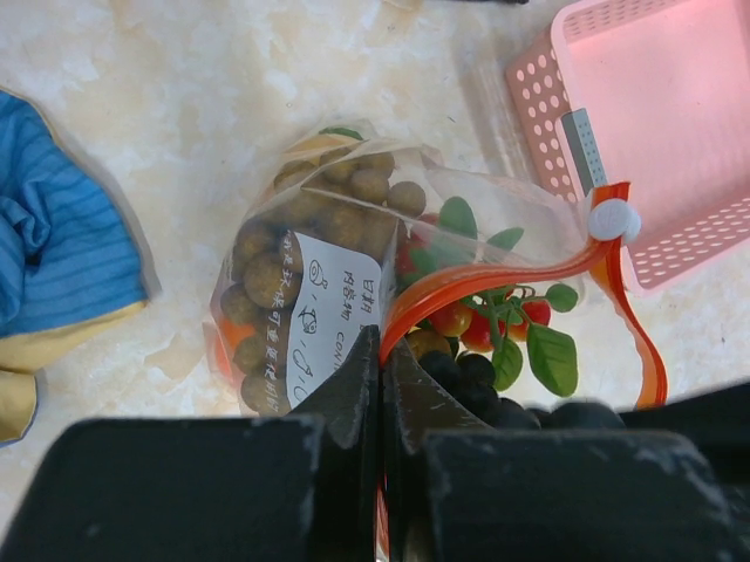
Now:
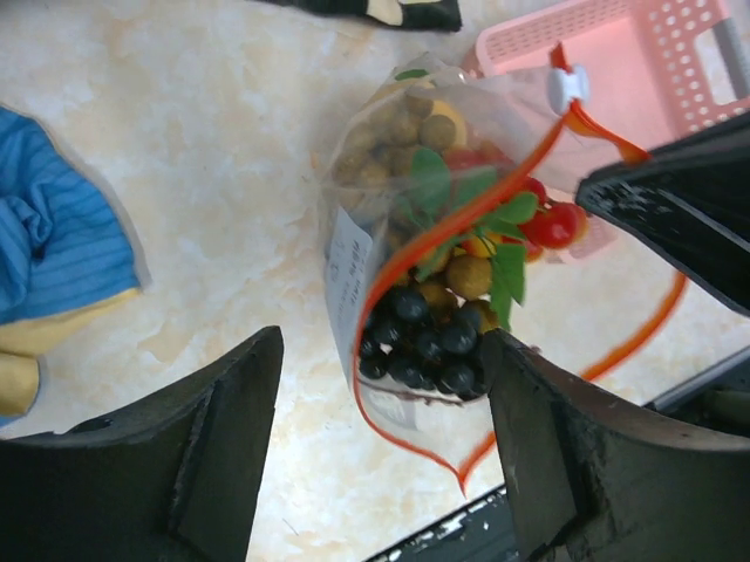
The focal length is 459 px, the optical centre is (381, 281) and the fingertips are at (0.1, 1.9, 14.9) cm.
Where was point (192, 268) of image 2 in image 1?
[206, 276]
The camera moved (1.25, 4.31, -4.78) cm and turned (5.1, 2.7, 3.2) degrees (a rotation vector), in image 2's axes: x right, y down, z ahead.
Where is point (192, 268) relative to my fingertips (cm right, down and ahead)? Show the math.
Same point in image 1: (206, 276)
Lens distortion: small
Without the rotation = (206, 276) rotated by (-5.1, -2.7, -3.2) degrees = (181, 328)
Disparity in y = 328 - 268 = 60 px
Pixels from centre = 328 - 281 = 47 px
Depth = (focal length * move down - pixels from centre * move ahead) / disparity = (459 * 4.31 - 47 * (-4.78)) / 60 = (1978.29 - (-224.66)) / 60 = 2202.95 / 60 = 36.7 cm
Right of the camera = (x - centre x) * depth / focal length = (192 - 381) * 36.7 / 459 = -15.1 cm
Down from the camera = (y - centre y) * depth / focal length = (268 - 281) * 36.7 / 459 = -1.0 cm
Offset = (right, down, depth) - fingertips = (-15.1, -1.0, 36.7) - (0.1, 1.9, 14.9) = (-15.2, -2.9, 21.8) cm
If I closed now, would that point be between the fingertips? no
